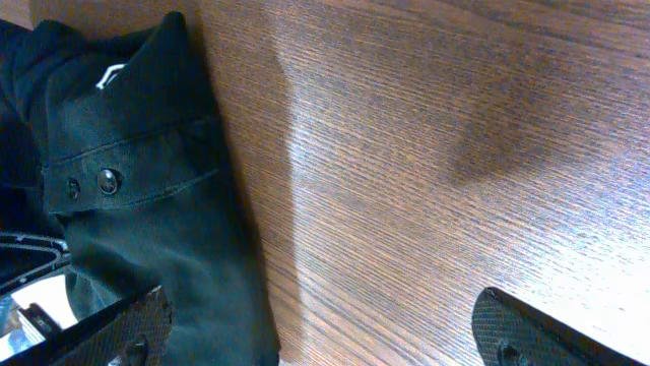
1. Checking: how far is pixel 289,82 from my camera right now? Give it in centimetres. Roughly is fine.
~15 cm.
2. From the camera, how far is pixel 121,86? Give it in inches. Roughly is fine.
~6 in.
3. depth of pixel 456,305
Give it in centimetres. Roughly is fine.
~14 cm.
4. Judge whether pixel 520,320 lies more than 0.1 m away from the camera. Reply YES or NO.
NO.
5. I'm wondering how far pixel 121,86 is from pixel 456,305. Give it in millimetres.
~178 mm.
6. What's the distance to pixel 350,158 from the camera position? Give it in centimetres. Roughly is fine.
~14 cm.
